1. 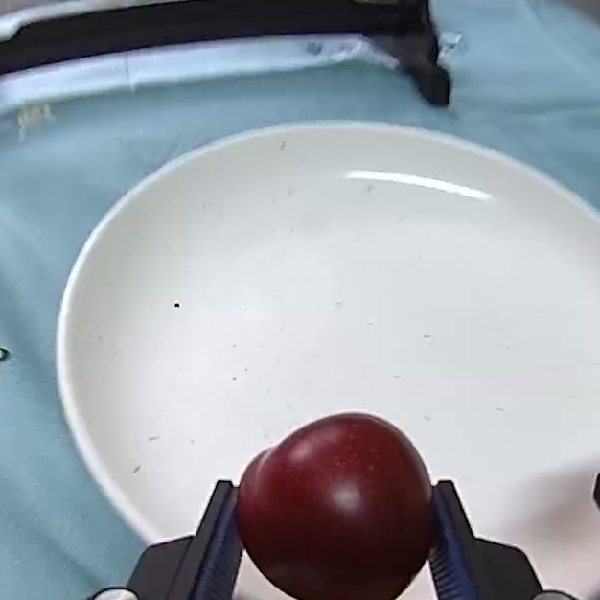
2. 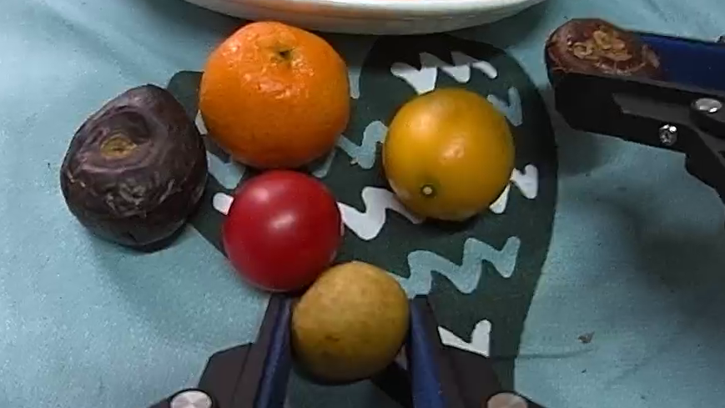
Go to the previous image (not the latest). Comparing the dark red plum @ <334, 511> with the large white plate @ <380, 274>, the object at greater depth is the large white plate.
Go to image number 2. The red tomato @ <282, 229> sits 12.1 cm from the camera.
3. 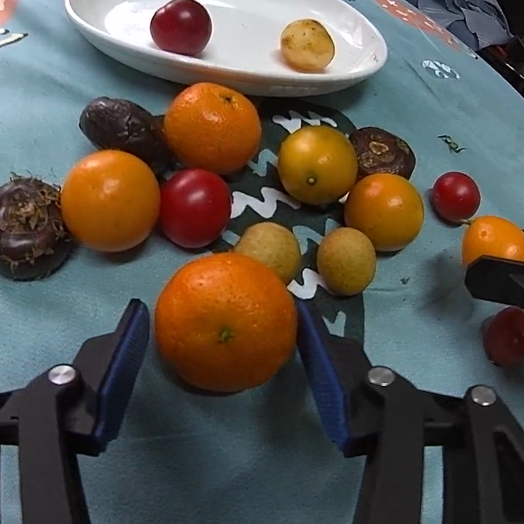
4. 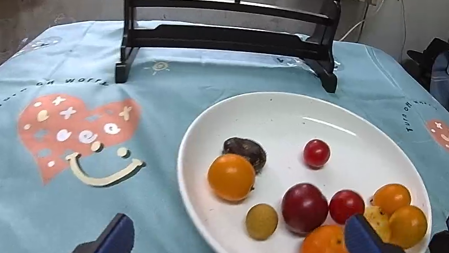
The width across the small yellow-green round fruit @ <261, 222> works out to 2.5 cm.
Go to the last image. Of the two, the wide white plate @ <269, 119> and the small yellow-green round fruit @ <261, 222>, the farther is the wide white plate.
